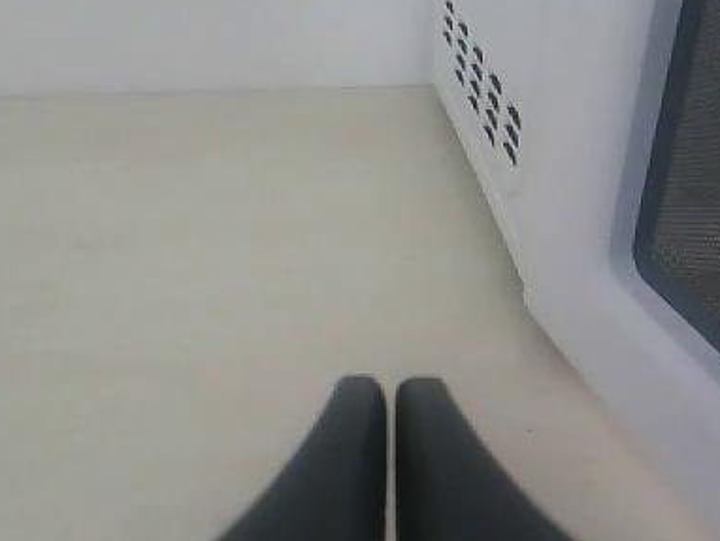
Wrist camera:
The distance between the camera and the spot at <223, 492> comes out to 37 cm.
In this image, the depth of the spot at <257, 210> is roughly 55 cm.
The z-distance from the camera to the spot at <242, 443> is 39 cm.
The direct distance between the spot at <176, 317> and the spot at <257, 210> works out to 11 cm.
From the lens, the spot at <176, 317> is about 46 cm away.
